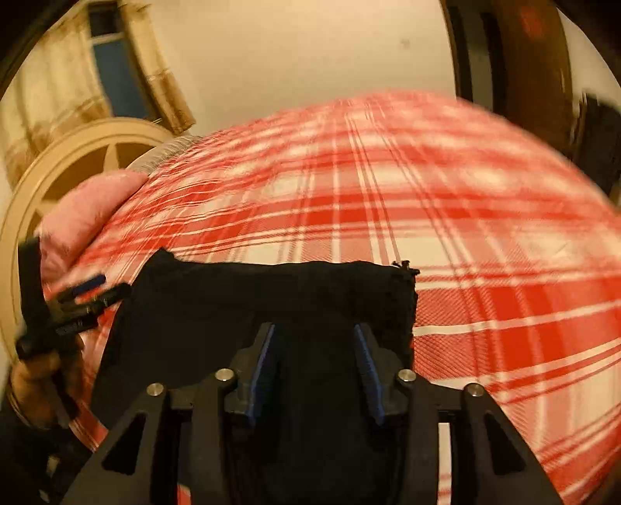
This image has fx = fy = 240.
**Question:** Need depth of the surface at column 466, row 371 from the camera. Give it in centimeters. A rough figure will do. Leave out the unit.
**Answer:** 13

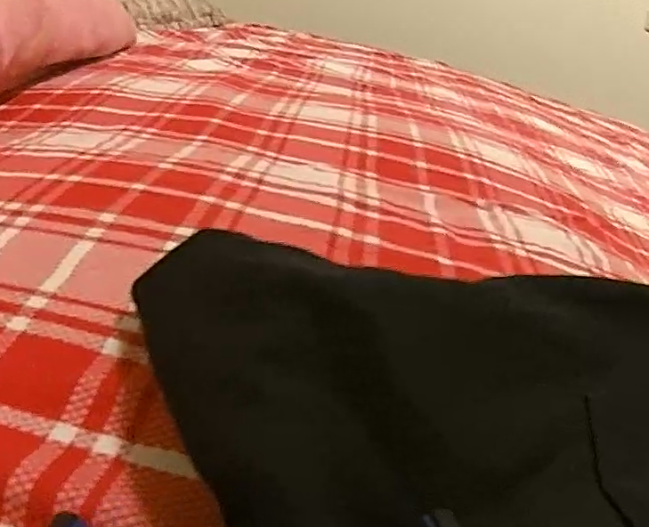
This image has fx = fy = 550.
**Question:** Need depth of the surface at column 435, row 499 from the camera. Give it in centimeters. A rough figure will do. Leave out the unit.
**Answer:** 11

